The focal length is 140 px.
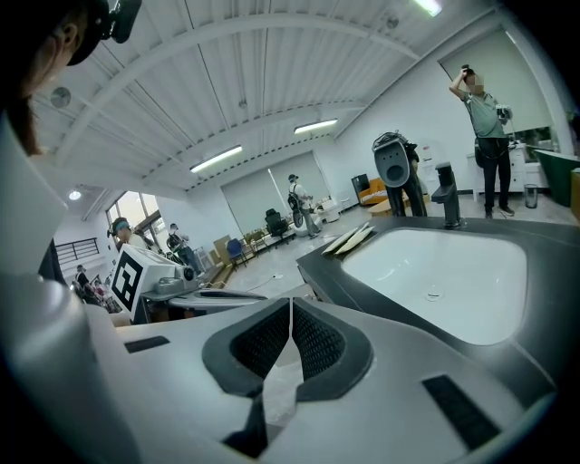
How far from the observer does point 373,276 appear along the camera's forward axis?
11.36 inches

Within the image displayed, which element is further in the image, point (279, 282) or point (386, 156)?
point (279, 282)

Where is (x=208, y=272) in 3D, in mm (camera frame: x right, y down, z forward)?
(-2343, 1172, 3518)

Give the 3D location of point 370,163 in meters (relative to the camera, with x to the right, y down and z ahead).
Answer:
(2.433, -2.081, 3.609)

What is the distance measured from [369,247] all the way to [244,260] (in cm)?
384.7

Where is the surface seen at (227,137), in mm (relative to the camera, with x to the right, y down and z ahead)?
(-1240, -1841, 2231)

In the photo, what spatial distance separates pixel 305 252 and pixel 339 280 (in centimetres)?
252.4

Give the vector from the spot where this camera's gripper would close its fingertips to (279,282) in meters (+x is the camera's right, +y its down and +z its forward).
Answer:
(-0.169, 0.756, 2.000)

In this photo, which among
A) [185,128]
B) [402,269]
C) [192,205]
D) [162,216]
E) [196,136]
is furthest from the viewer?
[192,205]

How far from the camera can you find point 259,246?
4212 mm

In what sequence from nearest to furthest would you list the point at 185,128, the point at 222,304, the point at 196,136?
the point at 222,304, the point at 185,128, the point at 196,136

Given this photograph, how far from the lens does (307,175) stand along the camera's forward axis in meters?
4.50

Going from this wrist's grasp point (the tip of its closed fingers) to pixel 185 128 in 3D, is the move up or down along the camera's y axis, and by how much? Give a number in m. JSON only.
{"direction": "up", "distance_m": 1.723}

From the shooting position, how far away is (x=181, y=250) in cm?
296.6

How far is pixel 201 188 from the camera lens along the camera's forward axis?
3.93 meters

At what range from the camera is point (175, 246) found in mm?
2840

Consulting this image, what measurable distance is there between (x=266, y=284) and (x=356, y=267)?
209.2 centimetres

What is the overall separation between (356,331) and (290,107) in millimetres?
3408

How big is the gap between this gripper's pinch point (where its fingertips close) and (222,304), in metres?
0.07

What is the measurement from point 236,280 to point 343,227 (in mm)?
2779

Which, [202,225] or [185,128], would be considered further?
[202,225]

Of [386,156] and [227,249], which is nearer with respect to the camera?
[386,156]

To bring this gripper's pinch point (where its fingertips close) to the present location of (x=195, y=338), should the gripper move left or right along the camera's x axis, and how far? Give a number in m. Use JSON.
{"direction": "left", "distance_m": 0.036}

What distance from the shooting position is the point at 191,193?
152.05 inches

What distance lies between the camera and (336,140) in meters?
4.36

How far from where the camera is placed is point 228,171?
402.4 cm
